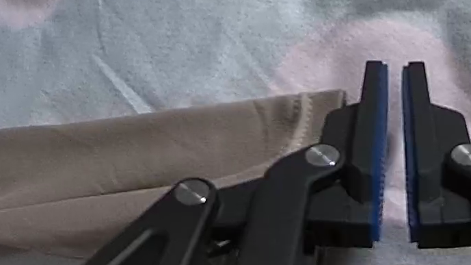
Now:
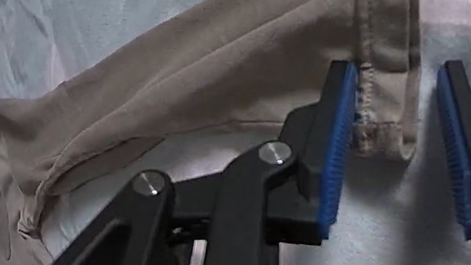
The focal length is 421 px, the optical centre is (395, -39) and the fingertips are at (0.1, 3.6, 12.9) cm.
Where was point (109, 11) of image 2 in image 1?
out of view
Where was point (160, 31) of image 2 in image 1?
[35, 135]
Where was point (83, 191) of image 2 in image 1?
out of view
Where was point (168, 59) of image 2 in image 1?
[45, 171]
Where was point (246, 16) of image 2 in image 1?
[140, 161]
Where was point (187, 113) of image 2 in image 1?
[73, 244]
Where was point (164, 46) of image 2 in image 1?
[40, 153]
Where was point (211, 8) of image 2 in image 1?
[97, 135]
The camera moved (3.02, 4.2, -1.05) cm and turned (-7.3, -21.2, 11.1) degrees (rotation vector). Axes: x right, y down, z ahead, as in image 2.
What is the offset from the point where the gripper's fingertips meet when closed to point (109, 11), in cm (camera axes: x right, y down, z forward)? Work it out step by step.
Same point in image 1: out of view, so can't triangulate
Depth by eye ≈ 20.5 cm
Right of the camera ≈ -16.8 cm
Down from the camera ≈ 2.9 cm
From the fingertips = (right, down, depth) − fingertips = (-16.8, 2.9, 20.5) − (0.1, 3.6, 12.9) = (-16.9, -0.7, 7.6) cm
Between the fingers? no
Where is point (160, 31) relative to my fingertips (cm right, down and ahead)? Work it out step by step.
Same point in image 1: (35, 135)
Lens distortion: too large to triangulate
Depth by eye ≈ 16.3 cm
Right of the camera ≈ -10.3 cm
Down from the camera ≈ 3.1 cm
From the fingertips = (right, down, depth) − fingertips = (-10.3, 3.1, 16.3) − (0.1, 3.6, 12.9) = (-10.4, -0.5, 3.4) cm
Between the fingers? no
